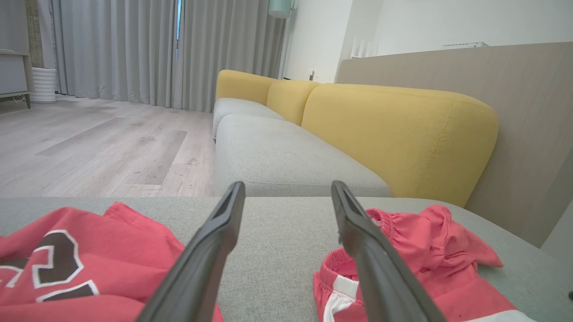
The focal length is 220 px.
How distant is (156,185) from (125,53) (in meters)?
2.778

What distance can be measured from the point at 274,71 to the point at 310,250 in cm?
358.4

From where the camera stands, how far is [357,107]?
1.047 metres

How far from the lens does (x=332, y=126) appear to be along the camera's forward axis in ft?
4.059

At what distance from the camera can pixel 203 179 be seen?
49.31 inches

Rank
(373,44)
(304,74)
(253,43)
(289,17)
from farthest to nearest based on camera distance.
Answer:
(253,43) → (289,17) → (304,74) → (373,44)

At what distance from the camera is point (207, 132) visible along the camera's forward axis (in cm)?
223.1

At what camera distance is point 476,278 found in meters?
0.251

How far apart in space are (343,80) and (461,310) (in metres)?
1.785

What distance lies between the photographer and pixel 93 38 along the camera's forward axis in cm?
263.3

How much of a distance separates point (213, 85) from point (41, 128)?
211.4cm

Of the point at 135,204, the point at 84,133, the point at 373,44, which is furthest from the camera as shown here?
the point at 373,44

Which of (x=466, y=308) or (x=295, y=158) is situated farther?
(x=295, y=158)

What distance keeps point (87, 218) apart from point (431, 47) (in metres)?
1.748

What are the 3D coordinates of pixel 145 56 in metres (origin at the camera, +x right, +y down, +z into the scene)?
(-1.898, -1.558, 2.877)

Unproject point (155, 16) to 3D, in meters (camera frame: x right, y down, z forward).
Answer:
(-1.702, -2.015, 2.749)

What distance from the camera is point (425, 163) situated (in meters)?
0.711

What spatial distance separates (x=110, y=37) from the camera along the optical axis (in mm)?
2697

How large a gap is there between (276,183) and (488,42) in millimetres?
1285

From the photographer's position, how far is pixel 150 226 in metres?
0.261

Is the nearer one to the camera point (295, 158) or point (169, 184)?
point (295, 158)

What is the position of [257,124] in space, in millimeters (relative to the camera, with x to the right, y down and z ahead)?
(-153, -241, 1135)

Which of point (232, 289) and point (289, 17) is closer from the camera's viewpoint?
point (232, 289)
